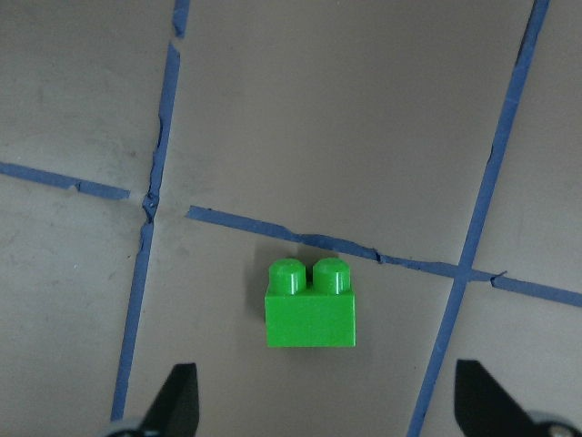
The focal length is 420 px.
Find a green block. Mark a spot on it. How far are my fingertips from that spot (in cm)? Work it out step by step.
Where the fingertips would meet: at (325, 373), depth: about 16.0 cm
Green block: at (306, 314), depth: about 29.3 cm
Forward = object depth - fingertip depth = 29.3 - 16.0 = 13.3 cm
Right of the fingertips: about -0.4 cm
Down from the fingertips: about 0.9 cm
Straight-line distance = sqrt(forward^2 + right^2 + down^2) = sqrt(13.3^2 + (-0.4)^2 + 0.9^2) = 13.3 cm
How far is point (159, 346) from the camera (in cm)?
33.8
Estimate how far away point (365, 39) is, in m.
0.288
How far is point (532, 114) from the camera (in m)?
0.291
